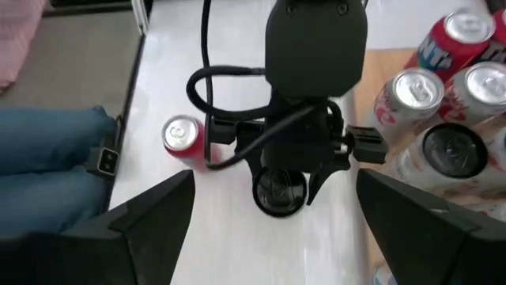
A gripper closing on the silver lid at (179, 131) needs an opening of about 2.0 inches.
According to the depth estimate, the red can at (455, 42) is 12.3 inches from the camera.
